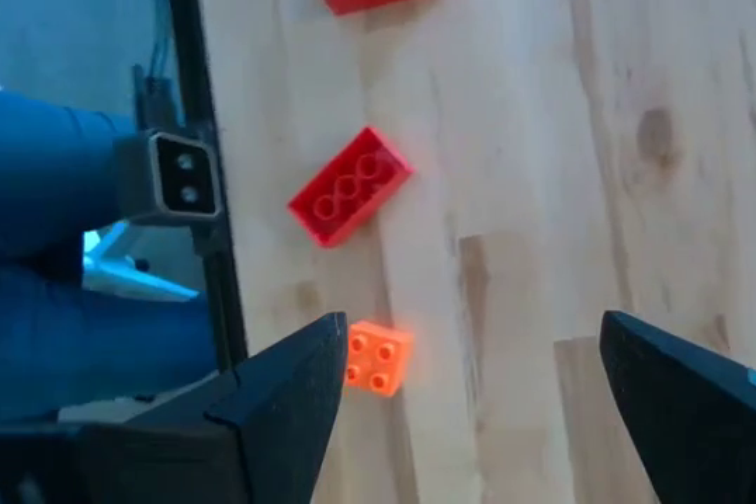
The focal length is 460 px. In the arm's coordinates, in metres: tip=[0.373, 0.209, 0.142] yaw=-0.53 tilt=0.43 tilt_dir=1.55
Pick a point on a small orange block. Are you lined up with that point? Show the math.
Small orange block: at (375, 358)
Spot straight below the gripper: (513, 289)
Error right in the picture ≈ -0.072 m
Error up in the picture ≈ -0.037 m
Picture right, in the arm's axes = (cos(yaw), sin(yaw)) = (cos(-0.53), sin(-0.53)) = (0.863, -0.506)
Picture up, in the arm's axes = (-sin(yaw), cos(yaw)) = (0.506, 0.863)
Move = error right × picture right + error up × picture up = -0.072 × (0.863, -0.506) + (-0.037) × (0.506, 0.863) = (-0.081, 0.005) m
Goal = tip + move = (0.373, 0.209) + (-0.081, 0.005) = (0.292, 0.214) m
Distance to move = √((-0.081)² + 0.005²) = 0.081 m
Lined up (within 0.02 m)? 0.081 ≥ 0.02, so no
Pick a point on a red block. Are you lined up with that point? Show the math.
Red block: at (352, 184)
Spot straight below the gripper: (513, 289)
Error right in the picture ≈ -0.086 m
Error up in the picture ≈ 0.056 m
Picture right, in the arm's axes = (cos(yaw), sin(yaw)) = (cos(-0.53), sin(-0.53)) = (0.863, -0.506)
Picture up, in the arm's axes = (-sin(yaw), cos(yaw)) = (0.506, 0.863)
Move = error right × picture right + error up × picture up = -0.086 × (0.863, -0.506) + 0.056 × (0.506, 0.863) = (-0.046, 0.092) m
Goal = tip + move = (0.373, 0.209) + (-0.046, 0.092) = (0.327, 0.301) m
Distance to move = √((-0.046)² + 0.092²) = 0.103 m
Lined up (within 0.02 m)? 0.103 ≥ 0.02, so no
